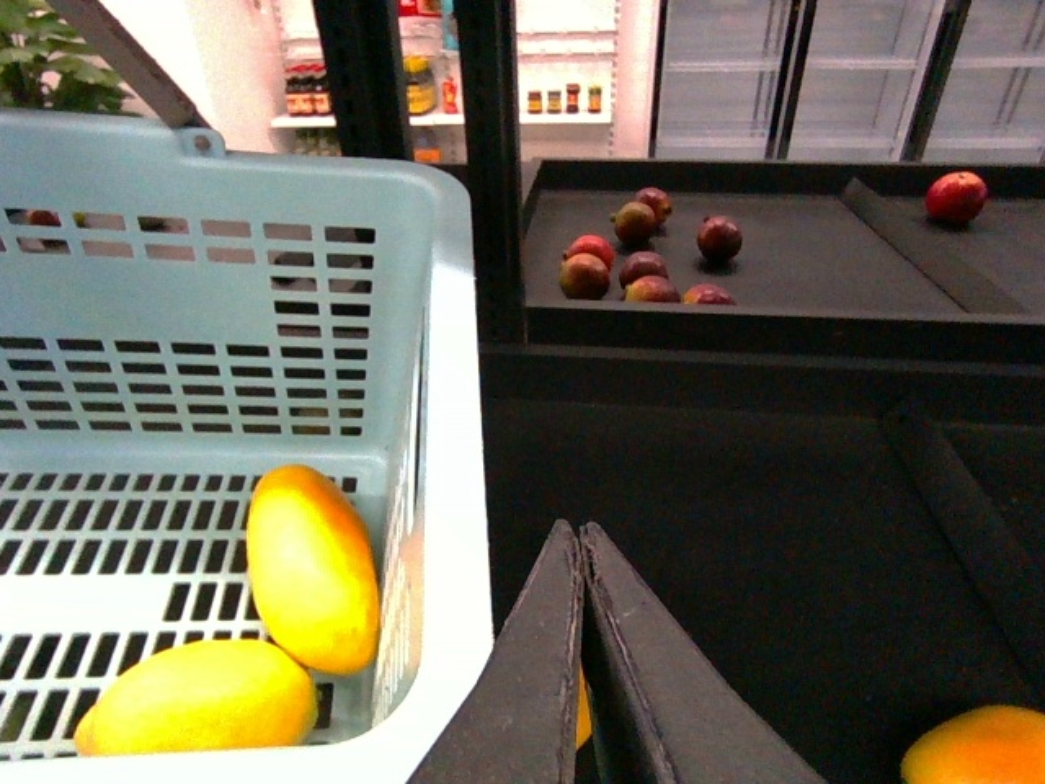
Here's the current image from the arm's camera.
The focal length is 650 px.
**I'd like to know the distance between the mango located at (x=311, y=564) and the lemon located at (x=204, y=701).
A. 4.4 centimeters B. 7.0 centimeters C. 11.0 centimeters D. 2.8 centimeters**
B.

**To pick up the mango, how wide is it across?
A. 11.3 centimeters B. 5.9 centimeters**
B.

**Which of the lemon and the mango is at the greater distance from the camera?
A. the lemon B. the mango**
B.

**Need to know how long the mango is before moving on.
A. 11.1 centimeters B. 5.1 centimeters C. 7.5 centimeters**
A.

